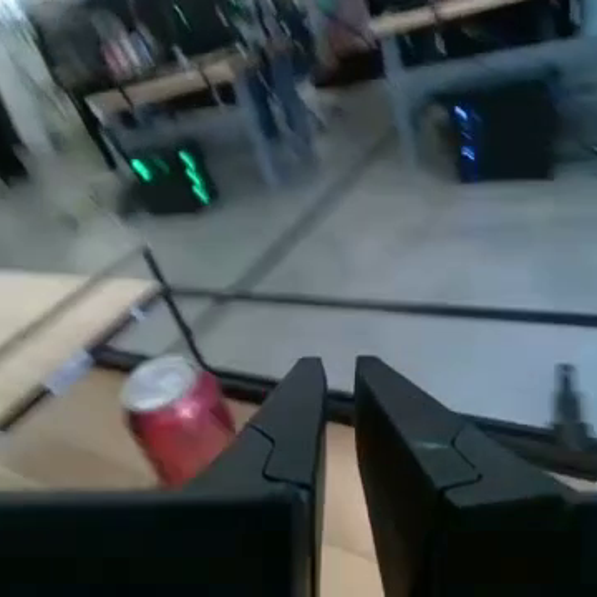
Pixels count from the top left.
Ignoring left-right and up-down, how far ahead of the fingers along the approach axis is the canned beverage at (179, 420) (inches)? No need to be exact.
8 inches

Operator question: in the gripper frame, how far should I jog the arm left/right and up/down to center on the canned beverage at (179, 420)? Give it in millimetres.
left by 78 millimetres / down by 137 millimetres

